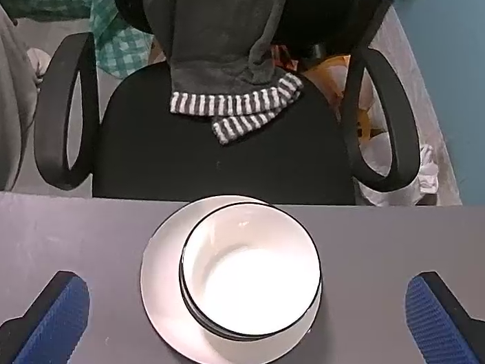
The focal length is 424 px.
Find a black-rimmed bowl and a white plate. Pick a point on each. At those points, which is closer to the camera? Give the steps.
Black-rimmed bowl: at (251, 279), depth ≈ 32.6 cm
White plate: at (165, 313), depth ≈ 37.6 cm
Compare the depths: 32.6 < 37.6
Closer: black-rimmed bowl
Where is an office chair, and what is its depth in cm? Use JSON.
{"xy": [228, 141], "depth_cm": 77.7}
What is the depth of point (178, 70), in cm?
81.3
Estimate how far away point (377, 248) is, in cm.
47.9
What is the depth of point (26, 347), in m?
0.084
